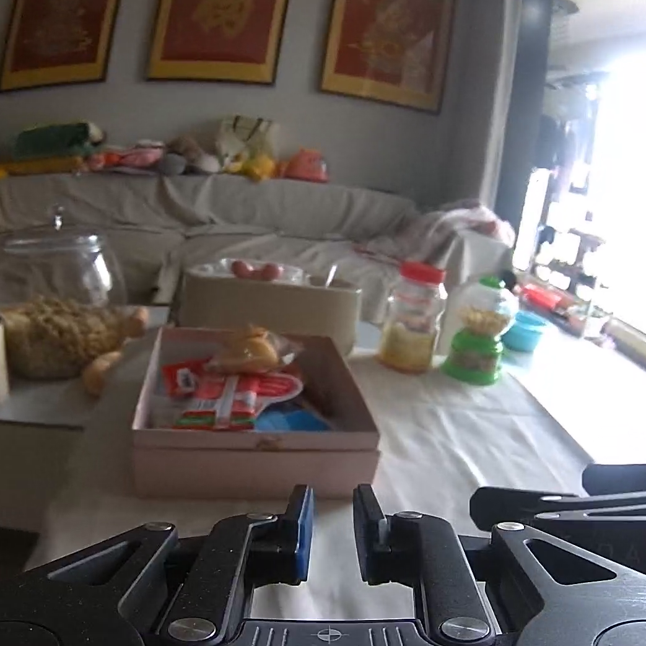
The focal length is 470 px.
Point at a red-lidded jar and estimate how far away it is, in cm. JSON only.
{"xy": [417, 302], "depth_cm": 62.4}
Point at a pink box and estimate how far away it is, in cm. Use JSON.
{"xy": [193, 464], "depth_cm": 34.7}
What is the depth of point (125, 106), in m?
1.951
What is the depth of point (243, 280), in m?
0.570
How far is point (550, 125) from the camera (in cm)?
242.2
